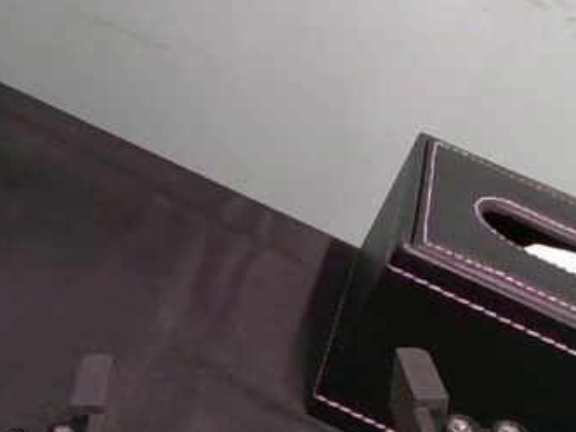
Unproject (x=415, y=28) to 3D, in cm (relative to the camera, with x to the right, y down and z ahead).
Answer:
(12.2, -18.2, 66.6)

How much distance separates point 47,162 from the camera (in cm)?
38.5

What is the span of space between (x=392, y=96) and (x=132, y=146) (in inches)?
13.66

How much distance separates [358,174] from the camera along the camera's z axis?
29.53 inches

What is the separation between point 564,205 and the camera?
1.162 feet

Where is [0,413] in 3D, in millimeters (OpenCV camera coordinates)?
(-105, 73, 247)

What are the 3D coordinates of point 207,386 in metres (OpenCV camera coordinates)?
(-0.035, 0.073, 0.299)

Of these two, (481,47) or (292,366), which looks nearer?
(292,366)

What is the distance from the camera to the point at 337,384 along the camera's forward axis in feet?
0.982

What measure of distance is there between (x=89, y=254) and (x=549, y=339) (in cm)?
20.7

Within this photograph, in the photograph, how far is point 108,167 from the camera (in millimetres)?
404

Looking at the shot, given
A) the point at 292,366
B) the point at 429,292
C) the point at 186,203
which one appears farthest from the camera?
the point at 186,203

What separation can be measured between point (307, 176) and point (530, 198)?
429 millimetres

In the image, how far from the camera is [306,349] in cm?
34.2

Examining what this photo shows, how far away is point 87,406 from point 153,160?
0.977 ft

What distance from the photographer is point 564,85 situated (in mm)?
666

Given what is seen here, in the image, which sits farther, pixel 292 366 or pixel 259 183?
pixel 259 183

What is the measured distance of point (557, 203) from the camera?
13.93 inches

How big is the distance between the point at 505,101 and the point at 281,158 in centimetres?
23.5

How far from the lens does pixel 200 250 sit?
0.373 m

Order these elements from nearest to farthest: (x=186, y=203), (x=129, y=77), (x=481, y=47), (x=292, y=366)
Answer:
(x=292, y=366) < (x=186, y=203) < (x=481, y=47) < (x=129, y=77)

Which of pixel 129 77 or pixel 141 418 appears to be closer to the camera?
pixel 141 418

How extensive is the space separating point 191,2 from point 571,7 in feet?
1.185
